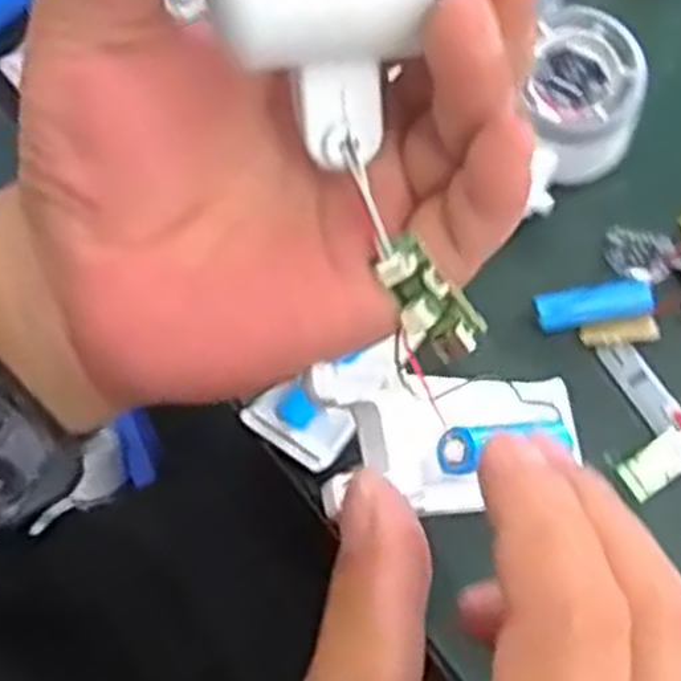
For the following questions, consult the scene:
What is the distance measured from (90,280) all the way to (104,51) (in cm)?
5.2

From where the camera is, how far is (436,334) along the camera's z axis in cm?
25.1

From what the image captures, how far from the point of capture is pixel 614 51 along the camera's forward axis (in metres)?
0.422

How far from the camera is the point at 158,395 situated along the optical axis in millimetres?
262

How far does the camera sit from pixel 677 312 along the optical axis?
1.413 feet

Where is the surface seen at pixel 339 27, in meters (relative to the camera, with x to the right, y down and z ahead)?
(0.000, -0.063, 0.214)

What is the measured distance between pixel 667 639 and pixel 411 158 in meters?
0.127

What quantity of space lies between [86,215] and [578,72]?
243 millimetres

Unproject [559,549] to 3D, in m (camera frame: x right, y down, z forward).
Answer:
(0.041, 0.039, 0.189)

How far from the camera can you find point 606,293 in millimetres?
432

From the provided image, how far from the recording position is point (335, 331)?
253 mm

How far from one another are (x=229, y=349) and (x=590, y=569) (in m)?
0.106

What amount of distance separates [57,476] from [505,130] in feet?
0.447

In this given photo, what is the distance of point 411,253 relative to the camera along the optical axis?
0.801 ft

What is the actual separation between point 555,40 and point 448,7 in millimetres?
237

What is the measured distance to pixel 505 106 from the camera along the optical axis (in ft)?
0.714

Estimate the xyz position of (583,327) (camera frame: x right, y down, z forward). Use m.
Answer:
(0.103, -0.005, 0.433)

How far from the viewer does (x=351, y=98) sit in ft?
0.790
